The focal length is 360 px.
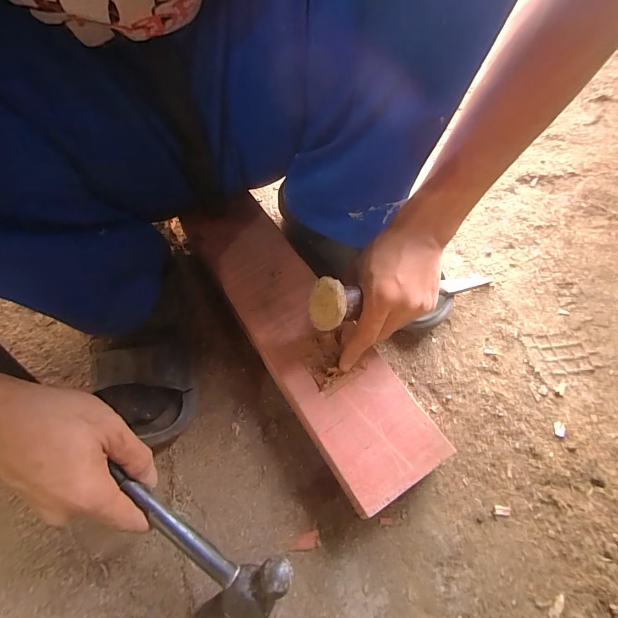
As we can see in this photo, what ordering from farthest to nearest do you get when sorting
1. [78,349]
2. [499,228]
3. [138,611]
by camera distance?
[499,228]
[78,349]
[138,611]

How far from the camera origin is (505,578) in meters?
0.309

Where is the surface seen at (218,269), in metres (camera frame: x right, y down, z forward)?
(-0.109, -0.047, 0.429)

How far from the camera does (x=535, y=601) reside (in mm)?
302

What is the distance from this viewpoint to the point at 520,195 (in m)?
0.554

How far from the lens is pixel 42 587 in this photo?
0.322 m

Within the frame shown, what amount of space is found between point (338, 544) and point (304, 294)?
0.246m

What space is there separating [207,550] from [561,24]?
1.474 feet

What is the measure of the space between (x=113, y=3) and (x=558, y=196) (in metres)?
0.613

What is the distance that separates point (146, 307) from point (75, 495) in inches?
6.80

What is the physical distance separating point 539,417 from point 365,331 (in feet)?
0.740

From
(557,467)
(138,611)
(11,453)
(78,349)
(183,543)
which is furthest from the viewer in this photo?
(78,349)

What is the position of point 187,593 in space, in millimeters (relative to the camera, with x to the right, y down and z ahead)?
(-107, 251, 316)

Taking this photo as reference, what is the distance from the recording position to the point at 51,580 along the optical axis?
12.77 inches

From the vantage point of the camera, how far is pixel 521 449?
0.365 meters

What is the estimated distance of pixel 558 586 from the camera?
0.305m

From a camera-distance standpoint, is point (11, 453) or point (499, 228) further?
point (499, 228)

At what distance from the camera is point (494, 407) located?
15.21 inches

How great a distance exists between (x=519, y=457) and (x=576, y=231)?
0.348m

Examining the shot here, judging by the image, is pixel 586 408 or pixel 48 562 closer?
pixel 48 562

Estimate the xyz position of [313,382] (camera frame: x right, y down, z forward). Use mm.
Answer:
(4, 73, 356)

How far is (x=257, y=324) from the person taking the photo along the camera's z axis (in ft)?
1.277
